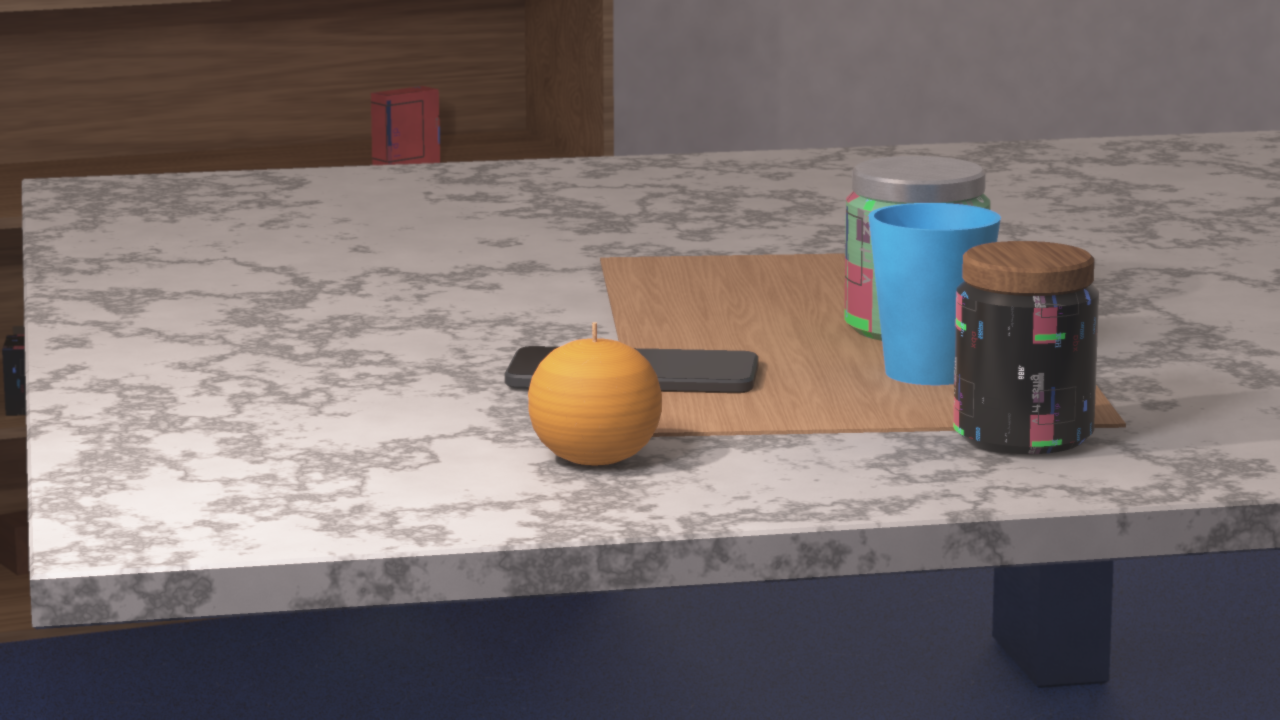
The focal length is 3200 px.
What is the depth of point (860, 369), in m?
1.878
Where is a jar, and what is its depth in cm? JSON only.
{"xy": [1026, 347], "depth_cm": 168.7}
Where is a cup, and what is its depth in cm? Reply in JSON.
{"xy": [923, 283], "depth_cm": 182.2}
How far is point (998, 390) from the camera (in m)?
1.697
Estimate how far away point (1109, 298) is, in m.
2.058
